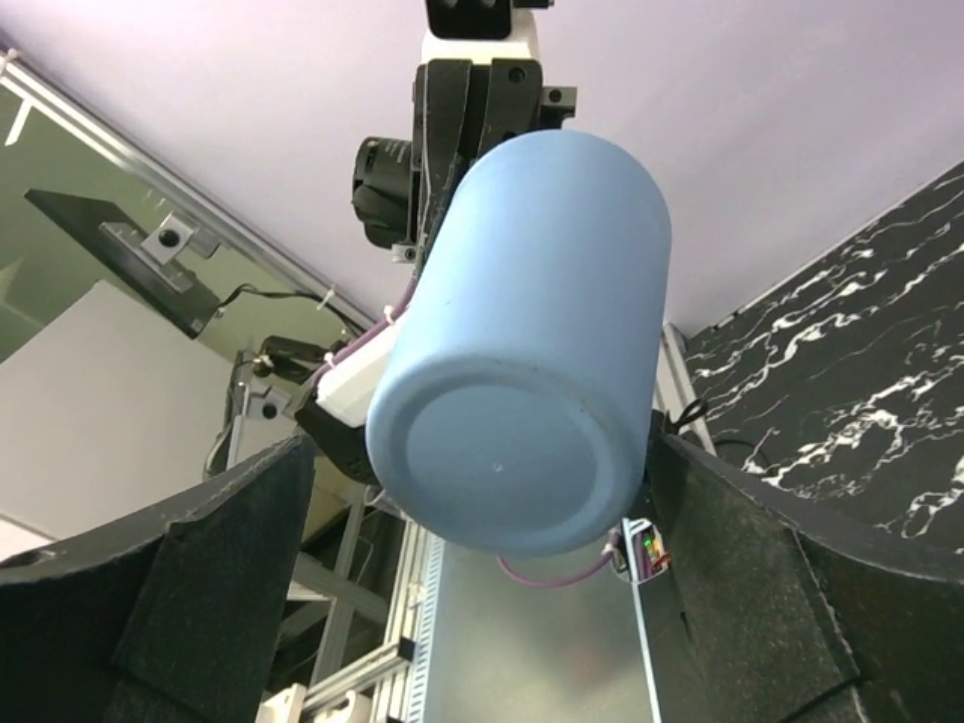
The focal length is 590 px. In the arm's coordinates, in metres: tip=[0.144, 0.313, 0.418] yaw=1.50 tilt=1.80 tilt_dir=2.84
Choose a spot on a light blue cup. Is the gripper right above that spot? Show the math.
Light blue cup: pixel (506, 433)
Where the gripper would land: below the image
Offset right in the image ~ 0.019 m
Offset up in the image ~ -0.023 m (measured in the arm's xy plane; from this camera angle, the point appears above the landing spot)
Image right, in the arm's axes = (cos(yaw), sin(yaw)) = (cos(1.50), sin(1.50)) = (0.071, 0.997)
Image up, in the arm's axes = (-sin(yaw), cos(yaw)) = (-0.997, 0.071)
Move = offset right * image right + offset up * image up = 0.019 * (0.071, 0.997) + (-0.023) * (-0.997, 0.071) = (0.024, 0.017) m
New position = tip + move = (0.144, 0.313) + (0.024, 0.017) = (0.168, 0.330) m
Distance to move = sqrt(0.024**2 + 0.017**2) = 0.029 m
Lined up (within 0.02 m)? 0.029 >= 0.02, so no
